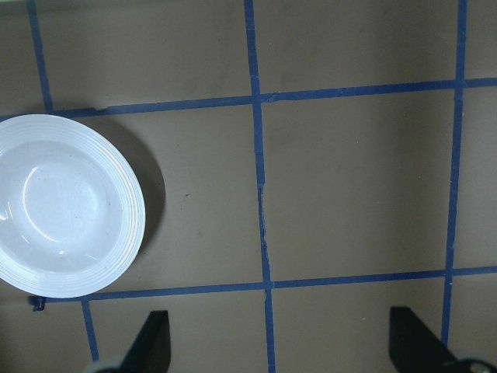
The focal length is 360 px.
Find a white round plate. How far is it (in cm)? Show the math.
Location: (73, 206)
Edges: (72, 120), (72, 296)
Size in the image = 296 − 120 = 176 px
Physical size ≈ 21.5 cm
Depth = focal length × physical size ÷ size in the image = 360 × 21.5 ÷ 176 = 44.0 cm
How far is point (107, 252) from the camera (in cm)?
43.7
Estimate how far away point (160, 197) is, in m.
0.447
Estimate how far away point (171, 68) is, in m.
0.413
